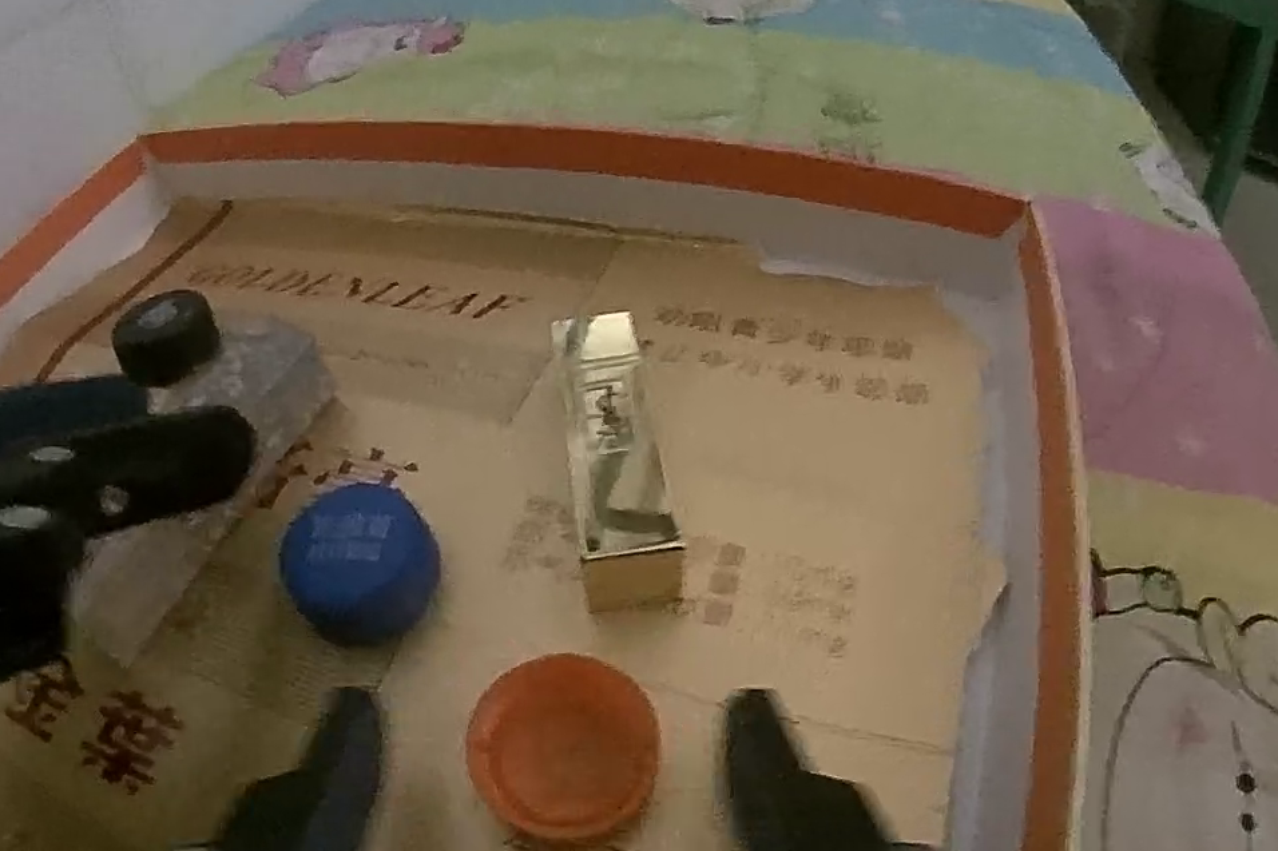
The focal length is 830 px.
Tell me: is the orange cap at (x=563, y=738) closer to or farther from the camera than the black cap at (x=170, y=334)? Closer
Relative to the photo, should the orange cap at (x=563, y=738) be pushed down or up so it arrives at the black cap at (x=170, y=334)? Up
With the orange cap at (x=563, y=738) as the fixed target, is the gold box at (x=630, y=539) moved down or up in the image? Down
